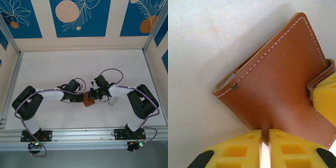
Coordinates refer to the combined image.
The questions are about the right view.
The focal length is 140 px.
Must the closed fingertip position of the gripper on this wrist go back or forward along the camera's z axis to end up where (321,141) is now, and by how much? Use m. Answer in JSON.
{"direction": "forward", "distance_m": 0.019}

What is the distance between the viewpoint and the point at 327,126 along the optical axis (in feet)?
0.367

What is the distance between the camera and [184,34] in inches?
2.81

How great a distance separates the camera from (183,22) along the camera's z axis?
2.77 inches

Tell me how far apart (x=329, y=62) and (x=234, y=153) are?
0.297ft

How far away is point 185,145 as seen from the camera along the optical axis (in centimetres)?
8.0

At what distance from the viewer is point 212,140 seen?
0.282 ft

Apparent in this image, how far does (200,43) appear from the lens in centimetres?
7.5

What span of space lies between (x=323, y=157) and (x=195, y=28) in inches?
3.37

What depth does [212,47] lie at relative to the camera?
0.078 m

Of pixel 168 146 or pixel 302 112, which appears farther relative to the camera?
pixel 302 112

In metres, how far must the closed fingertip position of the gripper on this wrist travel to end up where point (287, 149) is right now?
0.025

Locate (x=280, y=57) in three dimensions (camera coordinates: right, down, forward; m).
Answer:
(0.017, -0.016, 0.081)

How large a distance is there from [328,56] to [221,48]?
0.096 m

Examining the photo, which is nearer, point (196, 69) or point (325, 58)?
point (196, 69)

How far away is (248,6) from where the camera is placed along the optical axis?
0.270ft

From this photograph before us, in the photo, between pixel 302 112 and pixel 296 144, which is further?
pixel 302 112

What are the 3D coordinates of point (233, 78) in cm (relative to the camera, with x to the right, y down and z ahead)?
(-1.0, -0.3, 7.2)

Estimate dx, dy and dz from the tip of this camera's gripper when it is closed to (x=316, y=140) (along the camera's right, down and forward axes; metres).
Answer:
(0.045, 0.012, 0.016)

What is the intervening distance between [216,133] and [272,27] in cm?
7.7

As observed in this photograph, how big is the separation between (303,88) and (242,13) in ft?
0.205

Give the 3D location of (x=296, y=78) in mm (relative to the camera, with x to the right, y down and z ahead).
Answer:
(30, -4, 89)

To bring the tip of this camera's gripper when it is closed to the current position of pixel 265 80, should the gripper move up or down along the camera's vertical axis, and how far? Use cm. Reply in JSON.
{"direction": "up", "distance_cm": 3.7}

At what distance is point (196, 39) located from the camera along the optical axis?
0.074 m

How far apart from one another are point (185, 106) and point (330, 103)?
0.082 meters
